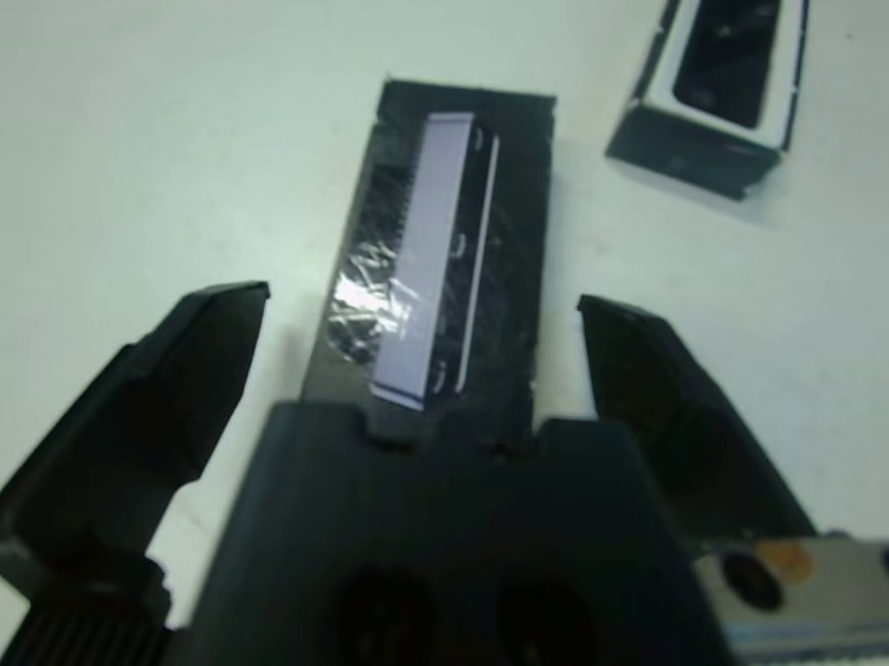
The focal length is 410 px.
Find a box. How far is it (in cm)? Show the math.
Location: (725, 86)
Edges: (649, 58), (794, 108)
Size in the image = sqrt((794 - 649)^2 + (108 - 58)^2) = 153 px
Real size: about 5.1 cm
Depth = focal length * real size / size in the image = 410 * 5.1 / 153 = 13.7 cm
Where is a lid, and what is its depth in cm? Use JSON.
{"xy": [443, 261], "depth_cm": 11.4}
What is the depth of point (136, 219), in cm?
14.3
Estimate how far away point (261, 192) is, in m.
0.147
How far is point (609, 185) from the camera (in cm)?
14.9
